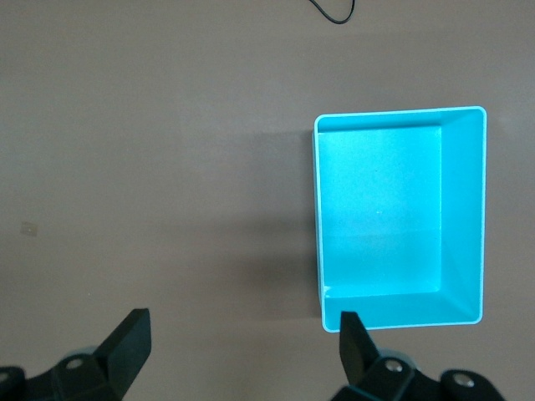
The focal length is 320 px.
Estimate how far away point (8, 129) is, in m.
0.552
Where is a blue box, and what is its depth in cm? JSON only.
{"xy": [399, 175], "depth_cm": 55.7}
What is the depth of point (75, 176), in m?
0.561
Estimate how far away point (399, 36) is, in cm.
53.4
